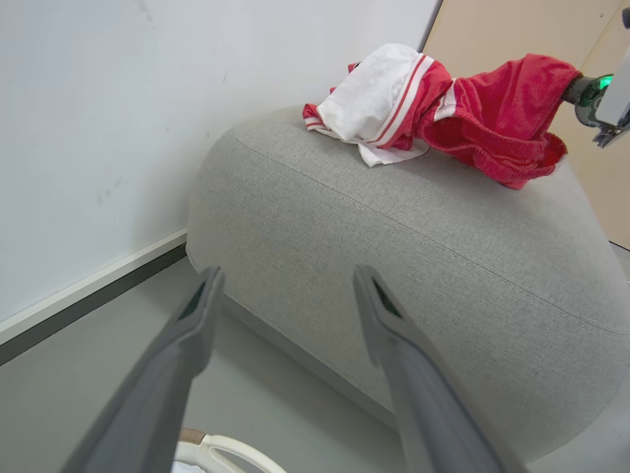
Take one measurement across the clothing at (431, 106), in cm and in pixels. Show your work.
Real span ≈ 23.5 cm
Edges: (332, 91), (548, 125)
Span in pixels = √((548 − 332)² + (125 − 91)²) = 219 px
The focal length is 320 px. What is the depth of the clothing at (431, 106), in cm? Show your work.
Distance = focal length × real span / span in pixels = 320 × 23.5 / 219 = 34.3 cm
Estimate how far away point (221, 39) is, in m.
0.491
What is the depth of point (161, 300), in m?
0.594
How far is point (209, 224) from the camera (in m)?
0.450
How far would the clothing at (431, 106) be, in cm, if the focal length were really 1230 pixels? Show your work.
Distance = focal length × real span / span in pixels = 1230 × 23.5 / 219 = 132.0 cm
